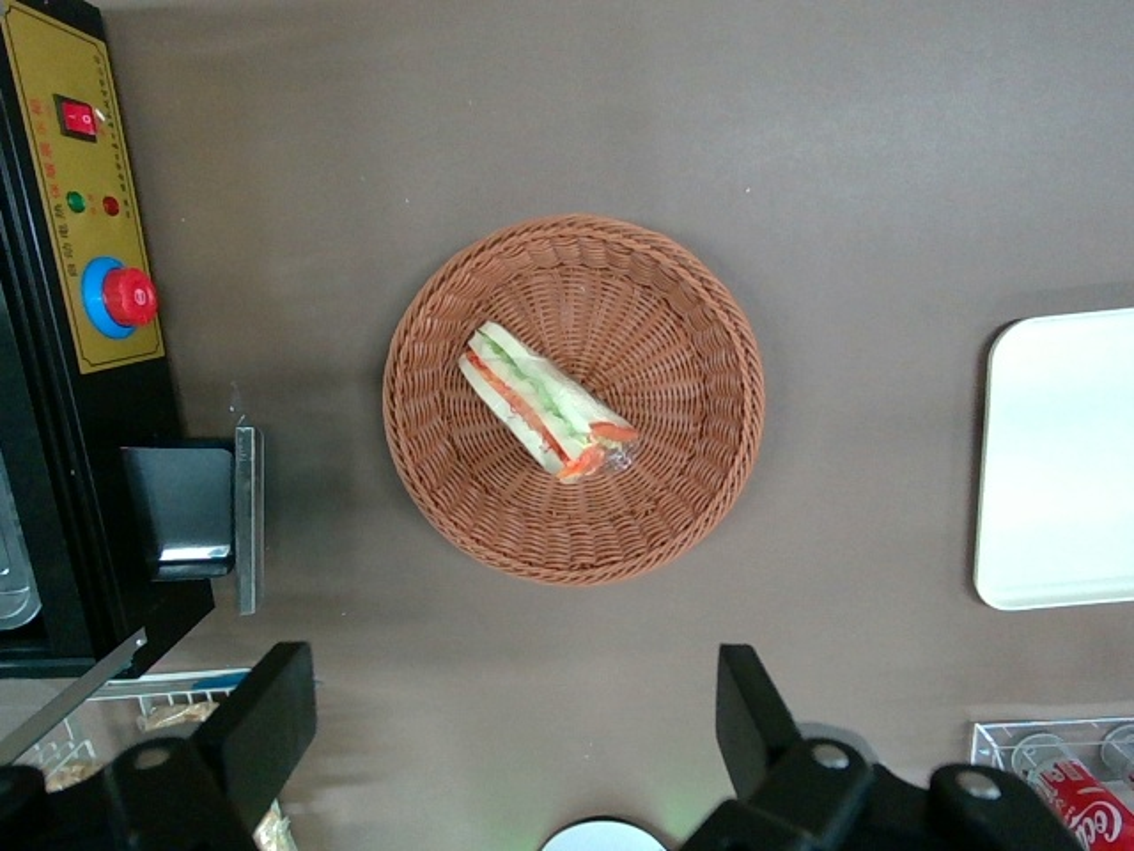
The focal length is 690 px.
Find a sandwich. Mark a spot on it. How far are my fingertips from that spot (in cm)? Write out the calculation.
Where the fingertips would meet: pixel (520, 655), depth ≈ 16.3 cm
Sandwich: pixel (544, 406), depth ≈ 47.8 cm
Forward = object depth - fingertip depth = 47.8 - 16.3 = 31.5 cm
Right of the fingertips ≈ -0.7 cm
Down from the fingertips ≈ -7.2 cm
Straight-line distance = √(forward² + right² + down²) = √(31.5² + (-0.7)² + (-7.2)²) = 32.3 cm
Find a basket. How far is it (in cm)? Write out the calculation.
Position in the image: (690, 320)
Opposite edges: (387, 438), (761, 363)
Span in pixels = √((761 - 387)² + (438 - 363)²) = 381 px
True span ≈ 29.2 cm
Distance from the camera = focal length · true span / span in pixels = 690 · 29.2 / 381 = 52.9 cm
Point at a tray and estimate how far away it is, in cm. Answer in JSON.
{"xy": [1064, 463], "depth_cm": 58.4}
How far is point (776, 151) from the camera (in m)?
0.523
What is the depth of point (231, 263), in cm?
55.7
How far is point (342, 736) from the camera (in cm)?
68.8
